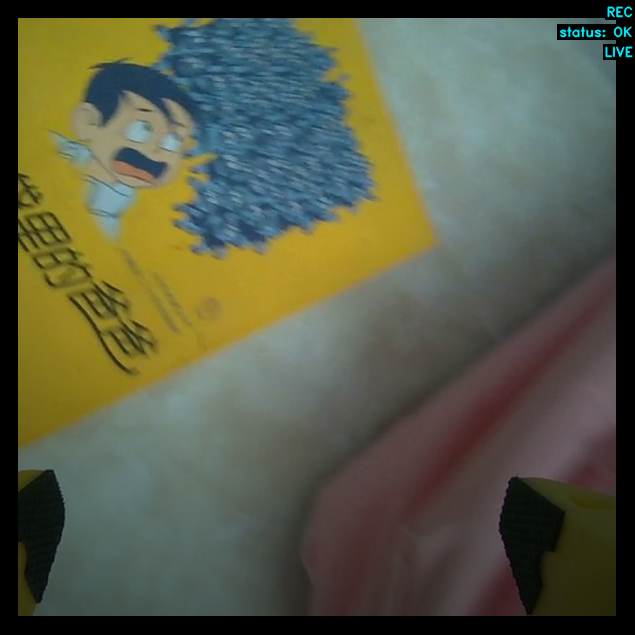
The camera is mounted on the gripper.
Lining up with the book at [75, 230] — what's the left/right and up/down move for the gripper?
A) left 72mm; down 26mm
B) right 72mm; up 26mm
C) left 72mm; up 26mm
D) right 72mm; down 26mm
C
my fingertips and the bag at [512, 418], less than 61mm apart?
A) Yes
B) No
B
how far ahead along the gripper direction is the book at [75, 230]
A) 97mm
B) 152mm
A
